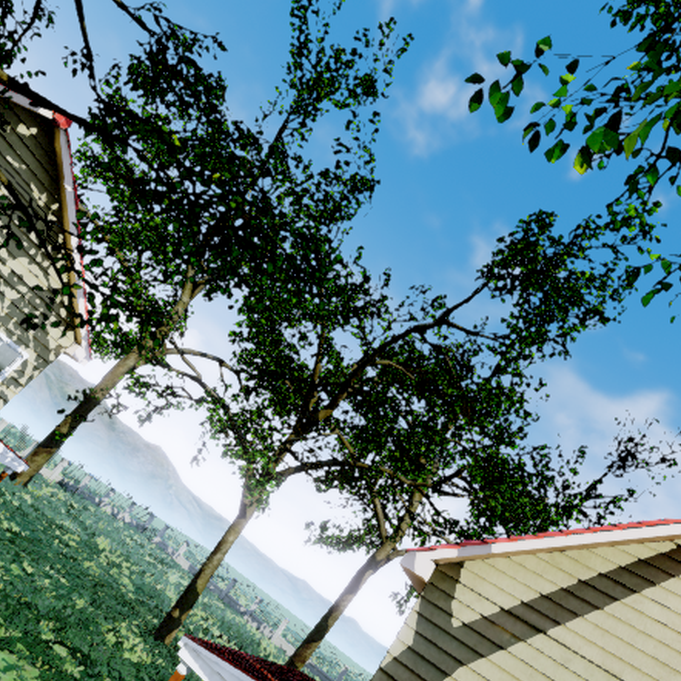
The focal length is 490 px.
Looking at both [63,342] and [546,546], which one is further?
[63,342]

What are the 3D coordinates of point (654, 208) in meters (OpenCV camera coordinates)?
(7.58, -3.10, 11.68)

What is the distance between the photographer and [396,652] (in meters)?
7.17

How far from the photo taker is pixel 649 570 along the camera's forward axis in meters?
6.90

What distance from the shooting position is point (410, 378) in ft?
78.9

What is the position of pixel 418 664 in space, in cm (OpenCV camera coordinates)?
(121, 499, 697)

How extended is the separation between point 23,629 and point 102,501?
35.1 meters

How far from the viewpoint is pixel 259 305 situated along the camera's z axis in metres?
7.82

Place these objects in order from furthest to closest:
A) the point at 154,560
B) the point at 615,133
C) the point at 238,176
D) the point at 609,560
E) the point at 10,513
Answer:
1. the point at 154,560
2. the point at 10,513
3. the point at 609,560
4. the point at 238,176
5. the point at 615,133

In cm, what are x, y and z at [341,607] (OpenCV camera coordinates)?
(12, 1490, 2588)

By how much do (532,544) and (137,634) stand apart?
58.2 feet

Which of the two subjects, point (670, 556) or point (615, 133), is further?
point (670, 556)

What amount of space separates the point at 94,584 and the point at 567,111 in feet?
80.6

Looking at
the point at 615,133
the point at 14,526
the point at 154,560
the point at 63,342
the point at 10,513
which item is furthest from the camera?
the point at 154,560

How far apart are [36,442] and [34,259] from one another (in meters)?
32.9

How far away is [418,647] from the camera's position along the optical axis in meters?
7.12

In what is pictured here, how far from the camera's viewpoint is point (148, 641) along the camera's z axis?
18738 mm

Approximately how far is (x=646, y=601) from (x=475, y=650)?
2668mm

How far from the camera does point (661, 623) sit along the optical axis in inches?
253

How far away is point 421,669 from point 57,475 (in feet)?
138

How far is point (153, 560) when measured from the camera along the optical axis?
37359 mm

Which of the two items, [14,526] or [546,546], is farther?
[14,526]

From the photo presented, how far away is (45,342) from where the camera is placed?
12.6 m
